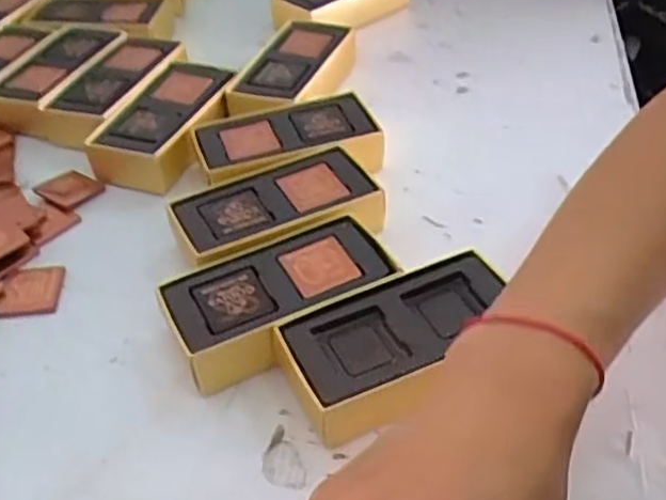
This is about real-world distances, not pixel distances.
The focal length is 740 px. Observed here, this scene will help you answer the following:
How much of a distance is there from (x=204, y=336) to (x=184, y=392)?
3.5cm

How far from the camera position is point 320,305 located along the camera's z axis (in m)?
0.357

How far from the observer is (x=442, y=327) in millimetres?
352

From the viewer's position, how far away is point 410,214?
453mm

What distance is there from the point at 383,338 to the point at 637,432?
0.394ft

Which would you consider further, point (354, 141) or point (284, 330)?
point (354, 141)

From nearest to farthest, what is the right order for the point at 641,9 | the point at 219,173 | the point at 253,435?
the point at 253,435, the point at 219,173, the point at 641,9

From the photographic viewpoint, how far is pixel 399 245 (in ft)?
1.455

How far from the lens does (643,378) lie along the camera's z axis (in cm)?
35.4

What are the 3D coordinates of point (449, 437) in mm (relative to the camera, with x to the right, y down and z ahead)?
(37, 60, 237)

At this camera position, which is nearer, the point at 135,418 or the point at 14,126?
the point at 135,418

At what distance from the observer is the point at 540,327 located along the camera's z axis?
0.264m

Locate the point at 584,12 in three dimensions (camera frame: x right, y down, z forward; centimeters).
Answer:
(21.6, -20.4, 63.3)

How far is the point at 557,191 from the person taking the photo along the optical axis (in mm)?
468

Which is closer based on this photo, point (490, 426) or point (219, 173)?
point (490, 426)

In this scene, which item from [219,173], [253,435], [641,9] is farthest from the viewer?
[641,9]

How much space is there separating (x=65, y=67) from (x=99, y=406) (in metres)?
0.312

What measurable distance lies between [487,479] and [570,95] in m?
0.395

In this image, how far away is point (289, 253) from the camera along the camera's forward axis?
15.25 inches

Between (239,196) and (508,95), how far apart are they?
9.22 inches

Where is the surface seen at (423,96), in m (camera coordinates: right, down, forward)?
(0.069, -0.116, 0.560)

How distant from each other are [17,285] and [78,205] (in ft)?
0.250

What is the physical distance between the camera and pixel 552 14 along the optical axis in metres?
0.639
